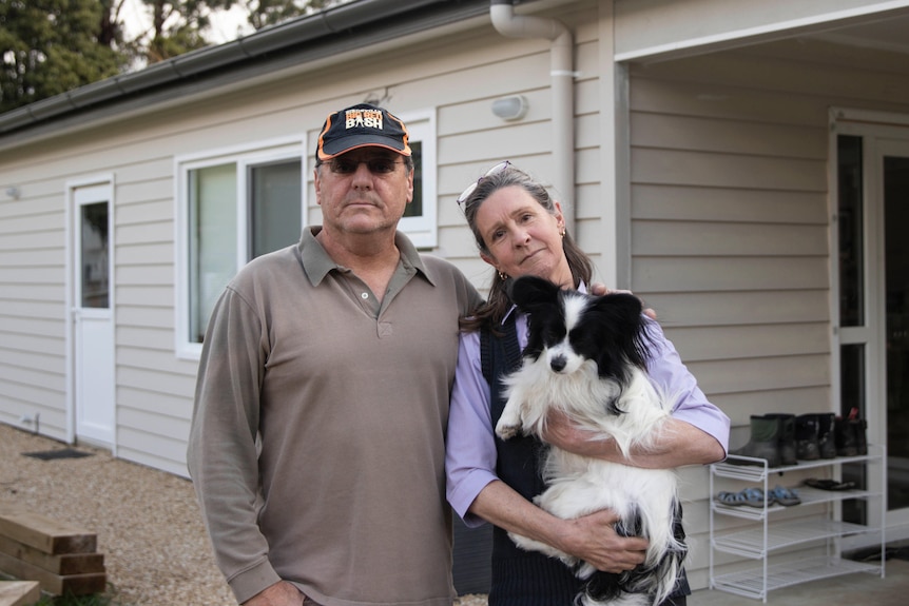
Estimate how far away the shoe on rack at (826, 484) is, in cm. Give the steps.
Edges: (802, 483), (856, 486)
True size ≈ 29.8 cm
Size in the image = sqrt((856 - 802)^2 + (486 - 483)^2) = 54 px
Focal length ≈ 950 px
Distance from the camera = focal length * true size / size in the image = 950 * 29.8 / 54 = 524.3 cm
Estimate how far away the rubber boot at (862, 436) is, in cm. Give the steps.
Edges: (860, 418), (862, 455)
True size ≈ 20.3 cm
Size in the image = sqrt((862 - 860)^2 + (455 - 418)^2) = 37 px
Distance from the camera = focal length * true size / size in the image = 950 * 20.3 / 37 = 521.2 cm
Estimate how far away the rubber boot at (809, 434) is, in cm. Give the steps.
Edges: (807, 414), (808, 460)
True size ≈ 24.6 cm
Size in the image = sqrt((808 - 807)^2 + (460 - 414)^2) = 46 px
Distance from the camera = focal length * true size / size in the image = 950 * 24.6 / 46 = 508.0 cm
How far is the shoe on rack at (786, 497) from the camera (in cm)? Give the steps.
Edges: (769, 493), (801, 501)
True size ≈ 17.2 cm
Size in the image = sqrt((801 - 769)^2 + (501 - 493)^2) = 33 px
Distance from the camera = focal length * true size / size in the image = 950 * 17.2 / 33 = 495.2 cm
